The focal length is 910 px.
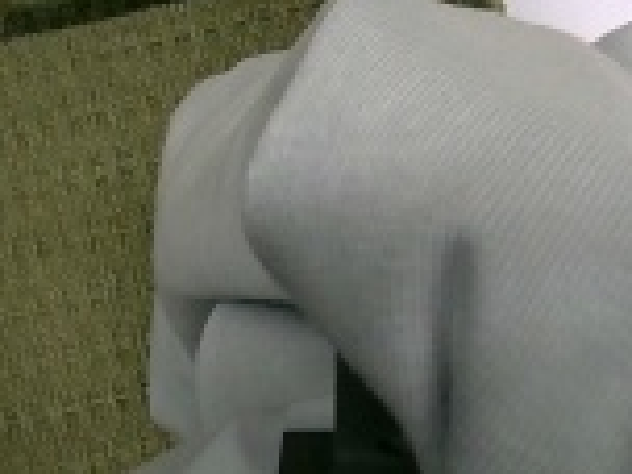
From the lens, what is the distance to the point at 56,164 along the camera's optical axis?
418 mm

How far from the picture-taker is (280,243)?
0.080m

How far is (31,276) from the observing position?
0.412m

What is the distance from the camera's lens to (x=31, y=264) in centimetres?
41.2

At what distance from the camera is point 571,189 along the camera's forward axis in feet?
0.241

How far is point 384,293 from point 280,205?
0.012 m

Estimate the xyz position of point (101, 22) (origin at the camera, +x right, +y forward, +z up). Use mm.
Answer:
(-97, 424, 96)

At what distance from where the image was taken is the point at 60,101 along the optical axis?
42.1 centimetres

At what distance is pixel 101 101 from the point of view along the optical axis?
420 mm

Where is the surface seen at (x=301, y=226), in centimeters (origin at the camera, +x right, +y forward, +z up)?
(-0.1, 7.9, 0.1)

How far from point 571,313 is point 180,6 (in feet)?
1.239

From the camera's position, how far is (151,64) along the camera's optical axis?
0.421 meters

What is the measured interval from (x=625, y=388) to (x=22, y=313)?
1.230 feet

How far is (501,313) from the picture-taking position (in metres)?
0.072

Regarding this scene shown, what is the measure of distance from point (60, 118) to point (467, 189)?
37.2cm

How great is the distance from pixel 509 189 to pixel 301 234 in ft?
0.059

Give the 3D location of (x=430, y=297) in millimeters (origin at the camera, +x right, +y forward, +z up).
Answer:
(10, 76, -5)

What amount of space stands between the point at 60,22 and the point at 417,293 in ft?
1.261
